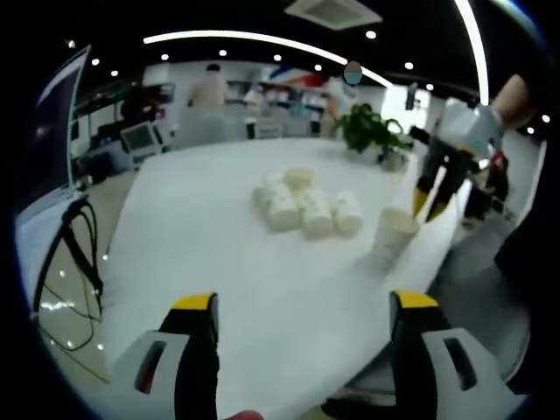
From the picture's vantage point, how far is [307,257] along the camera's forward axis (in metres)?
0.305

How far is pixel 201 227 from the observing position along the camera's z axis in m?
0.341

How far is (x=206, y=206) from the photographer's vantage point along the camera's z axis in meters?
0.406

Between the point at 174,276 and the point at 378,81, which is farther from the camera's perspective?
the point at 378,81

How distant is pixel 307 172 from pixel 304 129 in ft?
11.226

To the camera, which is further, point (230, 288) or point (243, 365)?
point (230, 288)

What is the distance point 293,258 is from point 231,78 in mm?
5051

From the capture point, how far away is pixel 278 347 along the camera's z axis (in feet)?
0.564

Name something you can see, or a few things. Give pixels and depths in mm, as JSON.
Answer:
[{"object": "potted green plant", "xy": [372, 131], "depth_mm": 783}, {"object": "white table", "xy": [219, 262], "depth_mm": 272}, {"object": "upright paper cup", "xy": [394, 231], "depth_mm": 245}]

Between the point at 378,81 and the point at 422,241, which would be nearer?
the point at 422,241

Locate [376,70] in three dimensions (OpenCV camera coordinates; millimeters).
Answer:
(2220, -4030, 3700)

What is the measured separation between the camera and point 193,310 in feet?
0.261

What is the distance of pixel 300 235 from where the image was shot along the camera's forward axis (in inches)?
13.93

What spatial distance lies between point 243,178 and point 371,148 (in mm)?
664

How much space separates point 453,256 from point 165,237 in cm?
63.7

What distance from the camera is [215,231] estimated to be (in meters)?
0.337

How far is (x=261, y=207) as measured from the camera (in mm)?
406

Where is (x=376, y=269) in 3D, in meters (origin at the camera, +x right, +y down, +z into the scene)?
(0.136, 0.095, 0.289)
